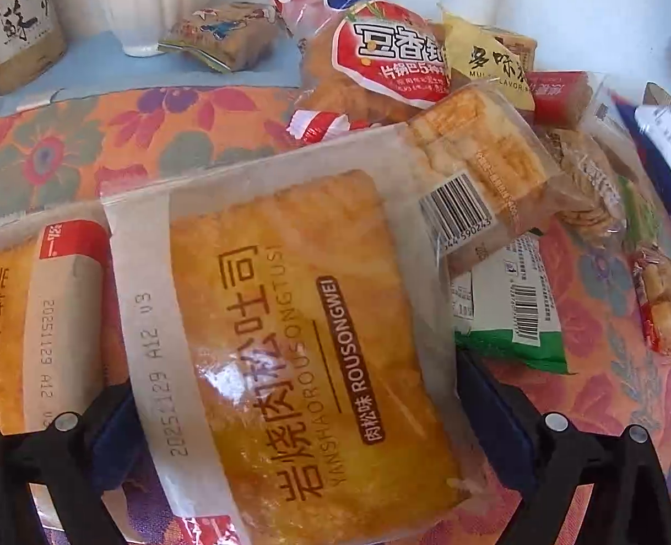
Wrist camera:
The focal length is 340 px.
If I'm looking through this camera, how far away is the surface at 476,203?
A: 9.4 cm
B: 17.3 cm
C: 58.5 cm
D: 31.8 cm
A

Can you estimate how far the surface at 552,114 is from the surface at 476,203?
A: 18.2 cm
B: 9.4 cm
B

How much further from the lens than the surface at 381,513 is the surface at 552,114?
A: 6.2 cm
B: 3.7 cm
A

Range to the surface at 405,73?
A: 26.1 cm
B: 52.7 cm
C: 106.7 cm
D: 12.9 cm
D

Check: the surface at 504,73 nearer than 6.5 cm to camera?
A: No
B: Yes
A

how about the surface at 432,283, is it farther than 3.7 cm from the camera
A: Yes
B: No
A

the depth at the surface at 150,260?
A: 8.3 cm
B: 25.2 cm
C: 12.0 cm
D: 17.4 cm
A

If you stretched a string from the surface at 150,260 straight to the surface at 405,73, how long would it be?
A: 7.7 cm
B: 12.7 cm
B

